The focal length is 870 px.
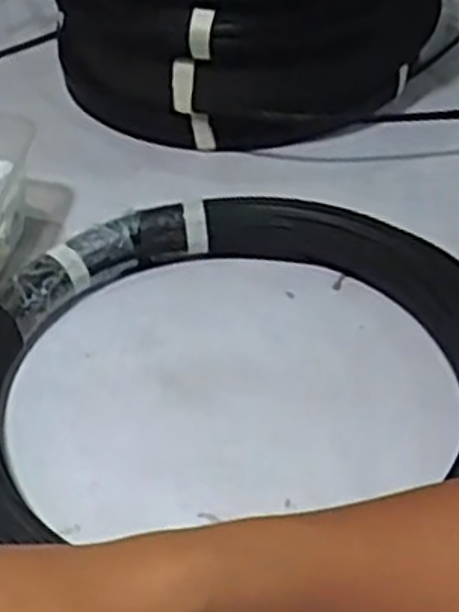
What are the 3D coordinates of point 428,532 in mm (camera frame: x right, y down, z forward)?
(69, 79, 302)

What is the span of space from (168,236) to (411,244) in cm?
14.3

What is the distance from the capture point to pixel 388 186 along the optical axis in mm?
613

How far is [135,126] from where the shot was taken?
2.165 feet

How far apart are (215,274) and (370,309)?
0.320 ft

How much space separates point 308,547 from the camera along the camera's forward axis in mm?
284

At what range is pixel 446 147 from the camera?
0.64 metres

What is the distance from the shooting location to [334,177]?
24.45 inches

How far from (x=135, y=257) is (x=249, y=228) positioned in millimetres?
72

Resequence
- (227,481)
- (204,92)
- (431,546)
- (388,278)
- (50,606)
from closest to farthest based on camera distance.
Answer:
(50,606) → (431,546) → (227,481) → (388,278) → (204,92)

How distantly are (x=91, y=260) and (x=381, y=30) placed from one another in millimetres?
237

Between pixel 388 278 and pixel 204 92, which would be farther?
pixel 204 92

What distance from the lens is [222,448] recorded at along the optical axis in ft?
1.48

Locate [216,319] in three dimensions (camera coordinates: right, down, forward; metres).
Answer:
(-0.008, 0.009, 0.520)

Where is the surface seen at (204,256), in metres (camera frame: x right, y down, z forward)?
(-0.016, -0.030, 0.557)

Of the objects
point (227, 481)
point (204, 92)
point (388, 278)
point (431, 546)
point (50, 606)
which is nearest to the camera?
point (50, 606)

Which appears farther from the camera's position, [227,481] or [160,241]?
[160,241]

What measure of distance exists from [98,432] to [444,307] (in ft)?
0.65

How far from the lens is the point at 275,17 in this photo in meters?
0.56

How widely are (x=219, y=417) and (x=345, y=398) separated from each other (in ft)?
0.23

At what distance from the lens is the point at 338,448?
45.4 centimetres

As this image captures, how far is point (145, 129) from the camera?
0.66 meters

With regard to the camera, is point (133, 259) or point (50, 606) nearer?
point (50, 606)
